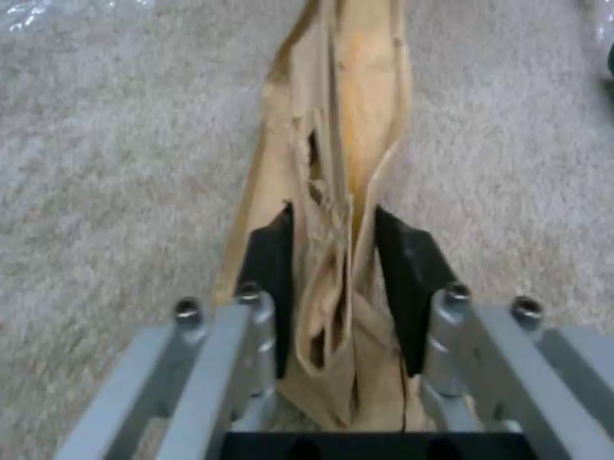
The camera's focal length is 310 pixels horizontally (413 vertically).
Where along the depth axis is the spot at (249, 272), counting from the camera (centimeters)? Depth: 9.1 centimeters.
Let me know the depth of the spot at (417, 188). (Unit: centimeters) Estimated at 17.0 centimeters.
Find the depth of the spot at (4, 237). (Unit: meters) I'd estimate 0.127 meters.
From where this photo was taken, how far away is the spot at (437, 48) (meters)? That's 0.221 meters.
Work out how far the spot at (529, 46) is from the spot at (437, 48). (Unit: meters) Straight line: 0.083 meters.
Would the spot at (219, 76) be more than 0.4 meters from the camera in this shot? no
